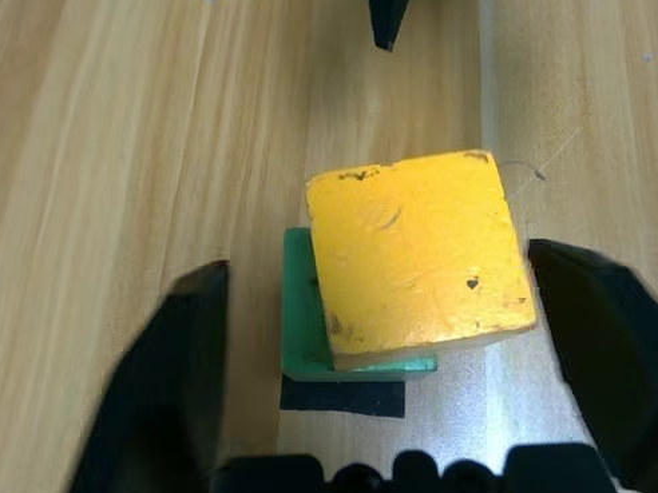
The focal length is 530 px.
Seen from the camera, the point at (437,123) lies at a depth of 9.6 inches.
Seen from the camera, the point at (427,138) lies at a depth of 9.5 inches.
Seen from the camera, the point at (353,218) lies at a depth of 4.7 inches.
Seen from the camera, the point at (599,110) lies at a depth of 9.6 inches.
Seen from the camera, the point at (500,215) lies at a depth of 4.7 inches.
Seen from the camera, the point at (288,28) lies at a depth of 10.3 inches.
